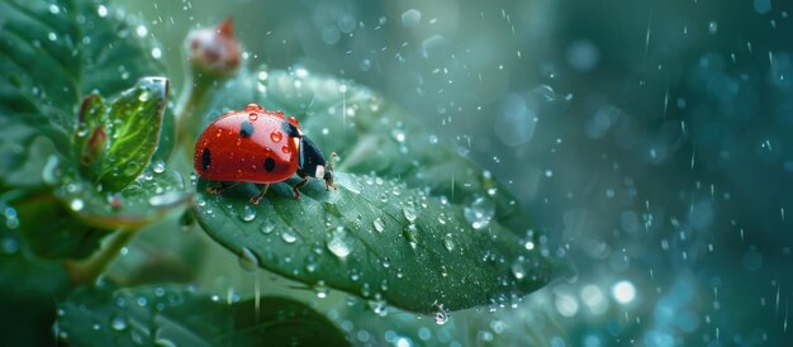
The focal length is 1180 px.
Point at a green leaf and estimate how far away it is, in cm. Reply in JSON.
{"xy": [361, 203], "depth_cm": 5.6}
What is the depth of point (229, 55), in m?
0.069
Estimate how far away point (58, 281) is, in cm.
5.7
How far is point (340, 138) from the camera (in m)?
0.068
